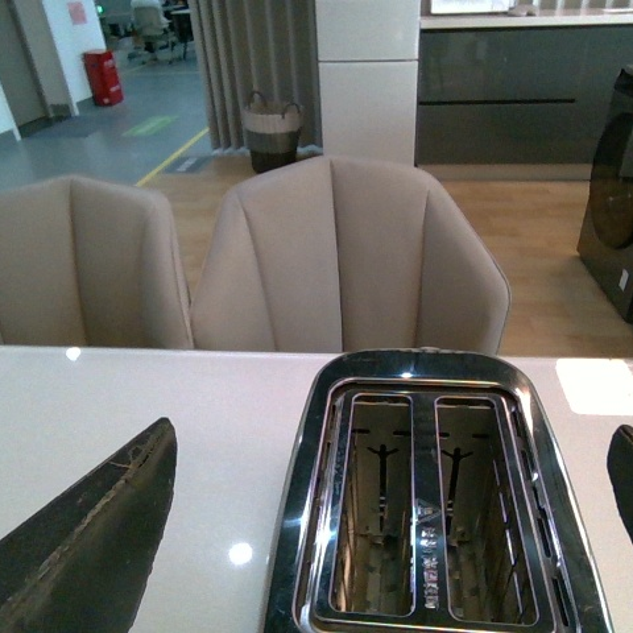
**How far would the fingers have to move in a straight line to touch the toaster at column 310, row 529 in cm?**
18.0

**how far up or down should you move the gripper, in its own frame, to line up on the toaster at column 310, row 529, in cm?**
down: 14.9

